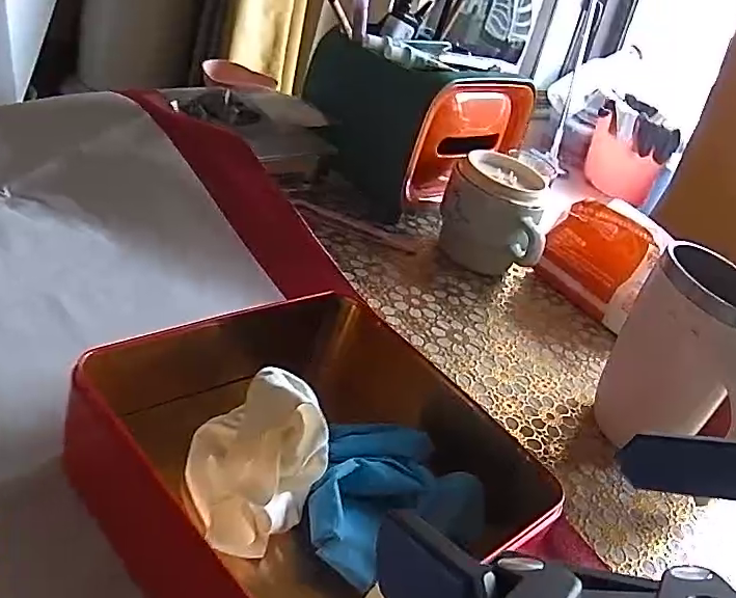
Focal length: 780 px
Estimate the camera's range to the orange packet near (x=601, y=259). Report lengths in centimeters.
The depth is 67.4 centimeters.

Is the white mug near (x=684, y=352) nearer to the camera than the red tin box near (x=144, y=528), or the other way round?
The red tin box is nearer the lens.

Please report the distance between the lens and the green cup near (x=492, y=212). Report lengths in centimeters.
The camera is 64.0 centimeters from the green cup near (x=492, y=212).

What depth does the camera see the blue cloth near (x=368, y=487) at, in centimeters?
38.3 centimeters from the camera.

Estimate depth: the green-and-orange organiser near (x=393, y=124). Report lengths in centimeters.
That's 64.4 centimeters.

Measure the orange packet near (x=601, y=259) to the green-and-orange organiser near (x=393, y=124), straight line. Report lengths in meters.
0.217 meters

